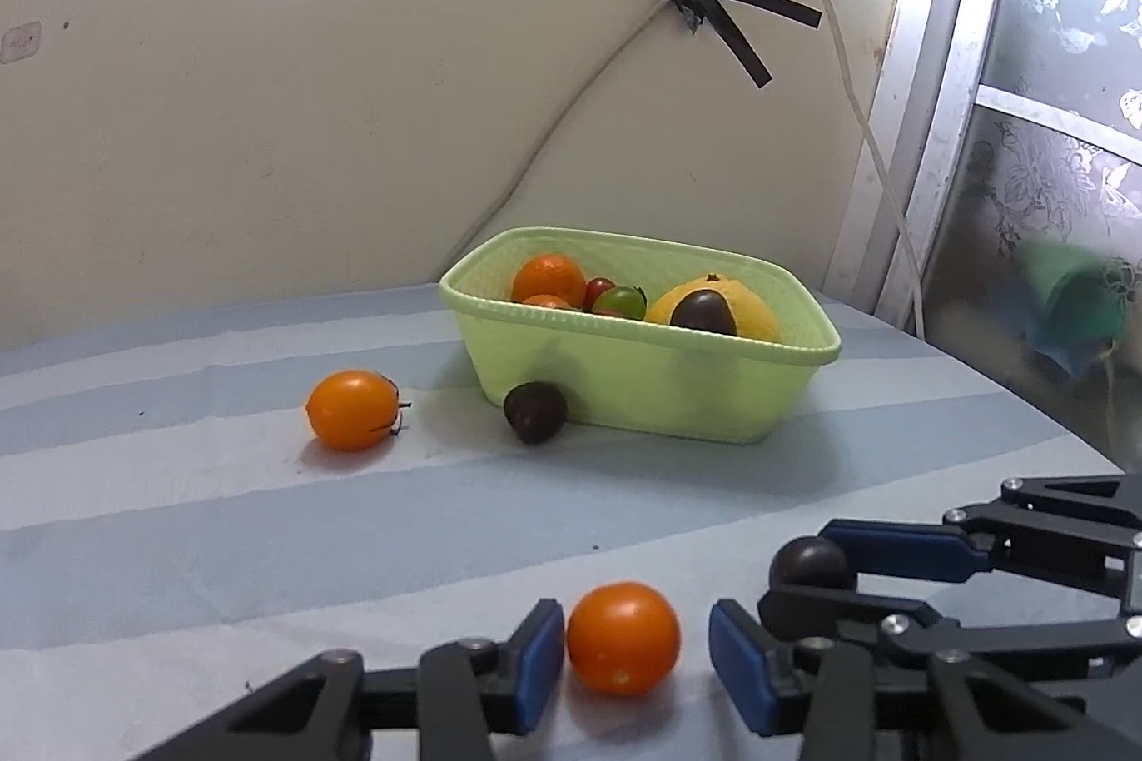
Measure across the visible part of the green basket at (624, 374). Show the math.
Actual size ≈ 15.3 cm
Opposite edges: (451, 307), (830, 361)
Apparent size = √((830 − 451)² + (361 − 307)²) = 383 px
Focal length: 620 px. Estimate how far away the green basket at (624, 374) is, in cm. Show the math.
Depth = focal length × actual size ÷ apparent size = 620 × 15.3 ÷ 383 = 24.8 cm
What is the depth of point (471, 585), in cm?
18.0
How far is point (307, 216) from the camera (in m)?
0.36
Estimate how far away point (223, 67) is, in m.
0.26
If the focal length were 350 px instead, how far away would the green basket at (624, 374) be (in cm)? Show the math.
Depth = focal length × actual size ÷ apparent size = 350 × 15.3 ÷ 383 = 14.0 cm
